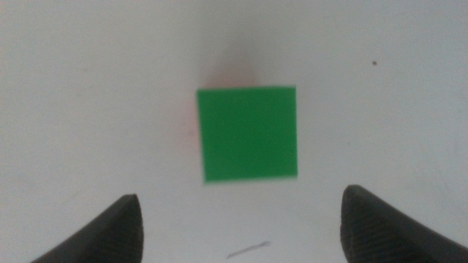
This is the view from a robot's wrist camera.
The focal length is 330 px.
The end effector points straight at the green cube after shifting 0 cm right and 2 cm up.
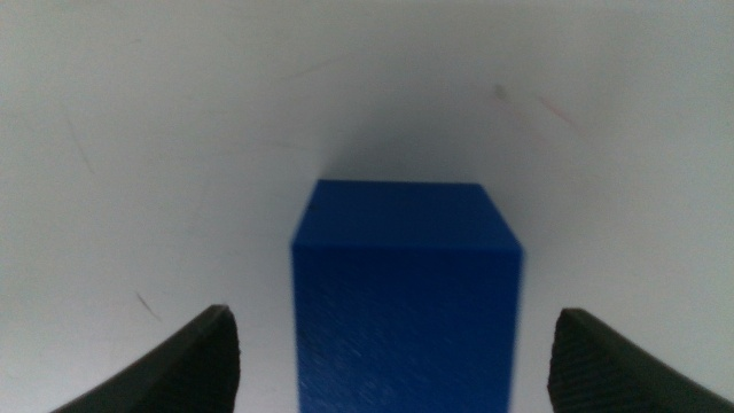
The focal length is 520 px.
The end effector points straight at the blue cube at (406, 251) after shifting 0 cm right and 2 cm up.
